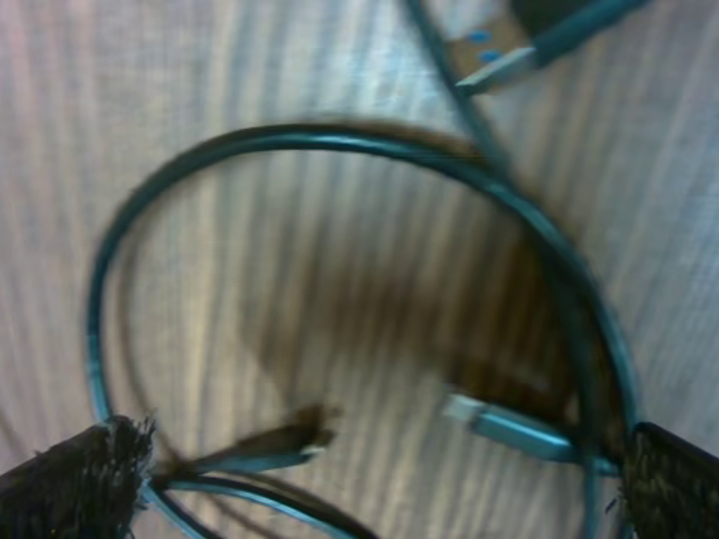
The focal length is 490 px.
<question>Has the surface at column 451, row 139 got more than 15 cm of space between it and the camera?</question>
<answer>No.</answer>
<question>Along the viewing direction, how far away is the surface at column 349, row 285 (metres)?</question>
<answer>0.12 m.</answer>
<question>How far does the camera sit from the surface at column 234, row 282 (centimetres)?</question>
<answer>13 cm.</answer>
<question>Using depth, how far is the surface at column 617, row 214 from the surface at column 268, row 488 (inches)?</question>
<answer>5 in.</answer>
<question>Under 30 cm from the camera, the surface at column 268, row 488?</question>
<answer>Yes.</answer>
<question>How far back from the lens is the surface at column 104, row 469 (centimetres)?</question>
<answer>9 cm.</answer>
